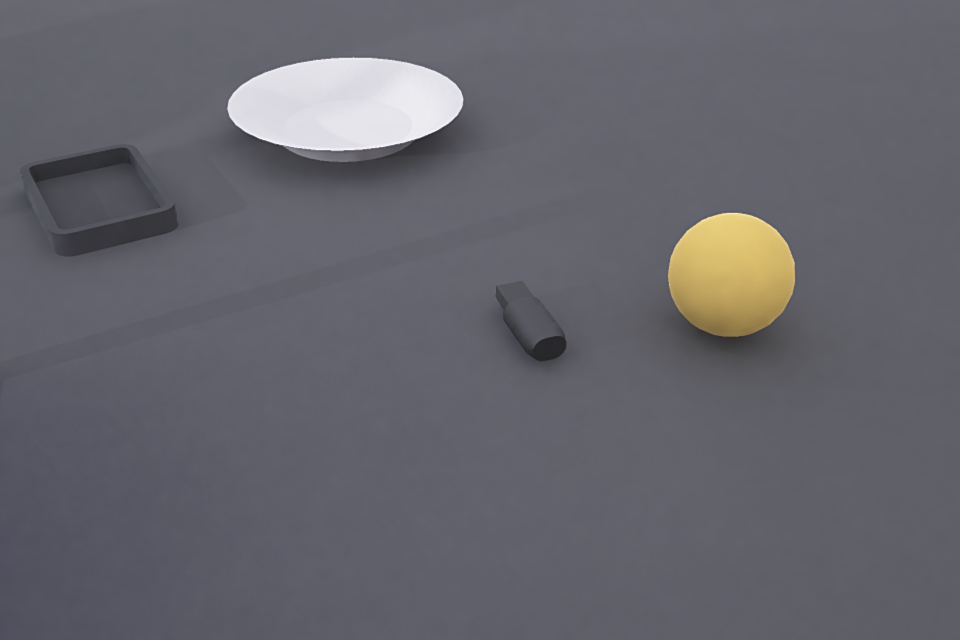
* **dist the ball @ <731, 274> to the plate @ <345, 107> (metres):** 0.322
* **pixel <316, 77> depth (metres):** 0.683
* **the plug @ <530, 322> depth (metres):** 0.454
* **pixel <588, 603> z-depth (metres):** 0.346
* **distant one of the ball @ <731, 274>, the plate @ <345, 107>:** plate
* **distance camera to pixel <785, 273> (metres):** 0.444
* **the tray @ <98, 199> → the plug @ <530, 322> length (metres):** 0.262
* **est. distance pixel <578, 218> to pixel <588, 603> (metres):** 0.261
